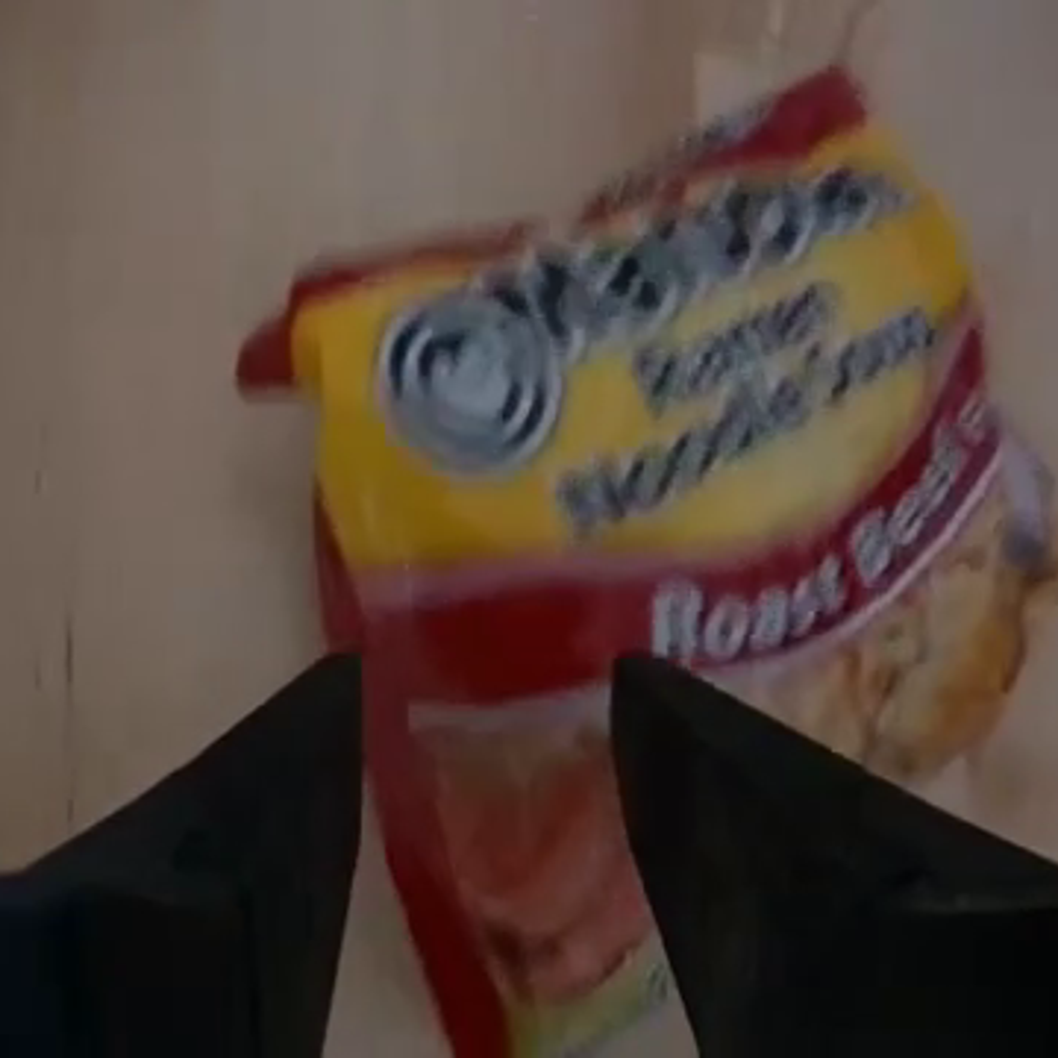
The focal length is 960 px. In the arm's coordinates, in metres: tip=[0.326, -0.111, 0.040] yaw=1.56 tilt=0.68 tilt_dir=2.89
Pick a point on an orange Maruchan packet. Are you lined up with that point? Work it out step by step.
Orange Maruchan packet: pixel (674, 456)
Where the gripper would land if lowered vertically: (501, 704)
Gap right in the image ≈ 0.022 m
Gap up in the image ≈ 0.030 m
Image right, in the arm's axes = (cos(yaw), sin(yaw)) = (cos(1.56), sin(1.56)) = (0.011, 1.000)
Image up, in the arm's axes = (-sin(yaw), cos(yaw)) = (-1.000, 0.011)
Move = gap right × image right + gap up × image up = 0.022 × (0.011, 1.000) + 0.030 × (-1.000, 0.011) = (-0.030, 0.022) m
Target = tip + move = (0.326, -0.111) + (-0.030, 0.022) = (0.296, -0.089) m
Distance to move = √((-0.030)² + 0.022²) = 0.037 m
Lined up (within 0.02 m)? 0.037 ≥ 0.02, so no
